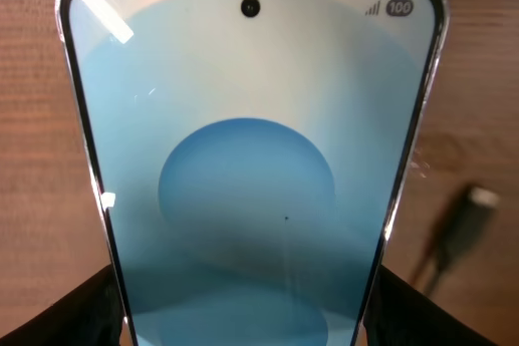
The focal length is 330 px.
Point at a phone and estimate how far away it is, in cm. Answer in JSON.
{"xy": [251, 85], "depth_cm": 7.0}
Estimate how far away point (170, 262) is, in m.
0.088
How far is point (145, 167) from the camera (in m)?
0.078
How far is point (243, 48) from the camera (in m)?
0.067
